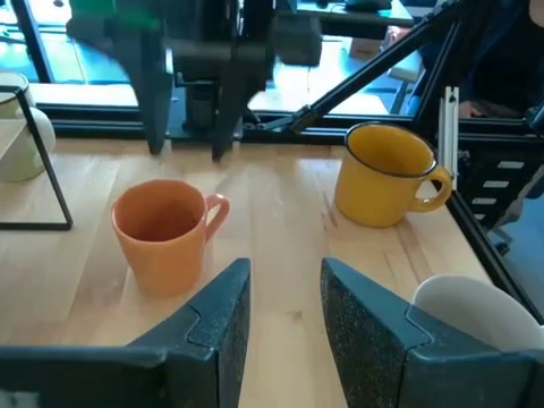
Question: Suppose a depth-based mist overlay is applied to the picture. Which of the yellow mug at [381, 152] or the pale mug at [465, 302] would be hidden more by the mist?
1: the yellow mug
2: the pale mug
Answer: 1

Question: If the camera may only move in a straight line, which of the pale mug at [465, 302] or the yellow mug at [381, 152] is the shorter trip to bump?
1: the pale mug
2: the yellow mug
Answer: 1

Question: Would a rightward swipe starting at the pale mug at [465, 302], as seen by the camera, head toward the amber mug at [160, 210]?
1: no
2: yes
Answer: 1

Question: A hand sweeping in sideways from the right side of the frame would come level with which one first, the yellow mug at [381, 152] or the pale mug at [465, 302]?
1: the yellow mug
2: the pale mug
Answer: 2

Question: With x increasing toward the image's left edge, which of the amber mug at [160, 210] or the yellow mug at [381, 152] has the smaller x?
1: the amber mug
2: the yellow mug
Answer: 2

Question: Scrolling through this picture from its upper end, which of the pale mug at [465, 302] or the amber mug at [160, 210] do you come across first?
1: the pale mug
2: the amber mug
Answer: 2

